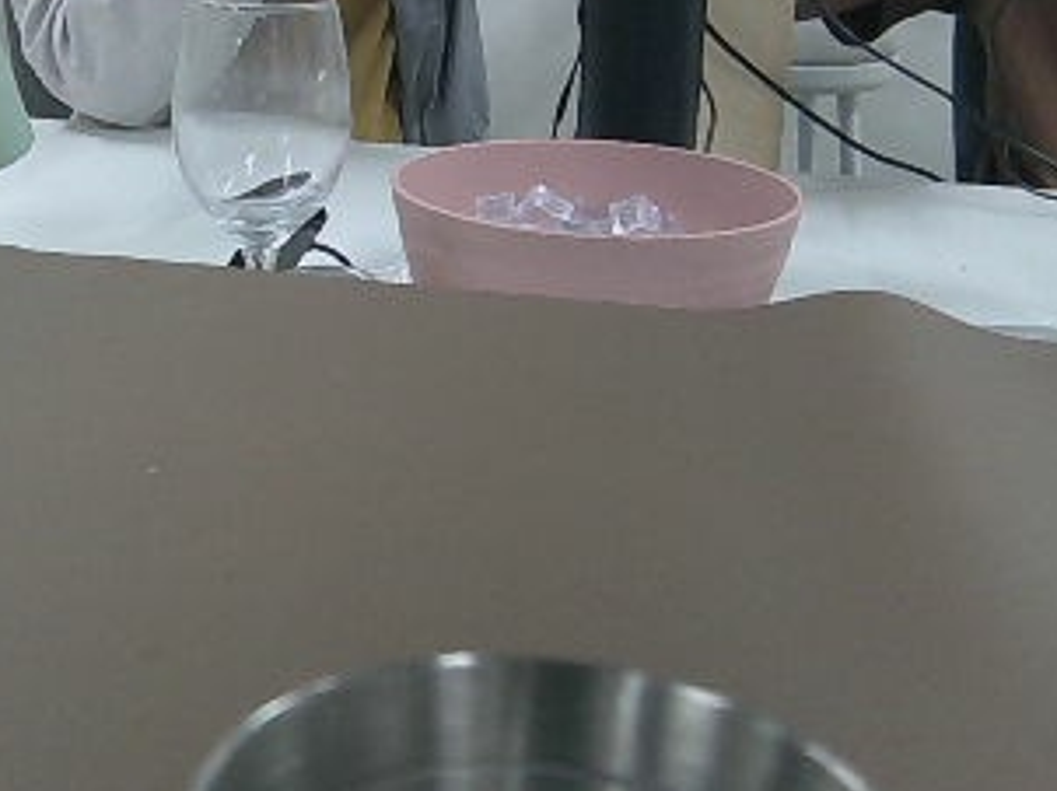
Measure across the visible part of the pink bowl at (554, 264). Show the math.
Real size ≈ 17.6 cm
Edges: (398, 204), (793, 236)
Size in pixels = √((793 − 398)² + (236 − 204)²) = 396 px
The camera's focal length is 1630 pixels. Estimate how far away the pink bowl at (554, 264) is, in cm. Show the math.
Distance from the camera = focal length × real size / size in pixels = 1630 × 17.6 / 396 = 72.4 cm
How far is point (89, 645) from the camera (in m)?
0.351
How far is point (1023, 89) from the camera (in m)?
1.495
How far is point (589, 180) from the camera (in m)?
0.856
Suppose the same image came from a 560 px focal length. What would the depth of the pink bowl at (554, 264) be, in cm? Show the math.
Distance from the camera = focal length × real size / size in pixels = 560 × 17.6 / 396 = 24.9 cm
